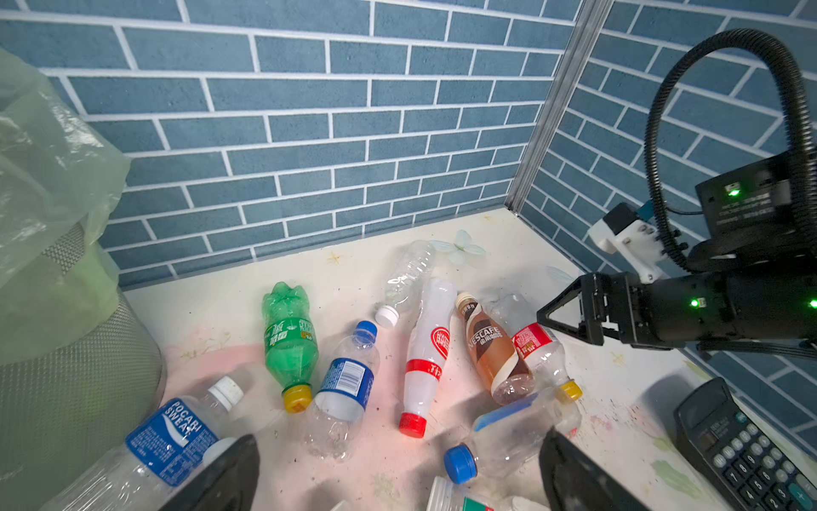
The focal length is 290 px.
1. Is this statement true or false: the green bottle located at column 290, row 346 is not to the right of the white red-capped bottle located at column 429, row 339?
true
2. If a vertical crop line were drawn between the green bottle located at column 290, row 346 and the white red-capped bottle located at column 429, row 339, which side, right or left, should you keep to retain the green bottle located at column 290, row 346?
left
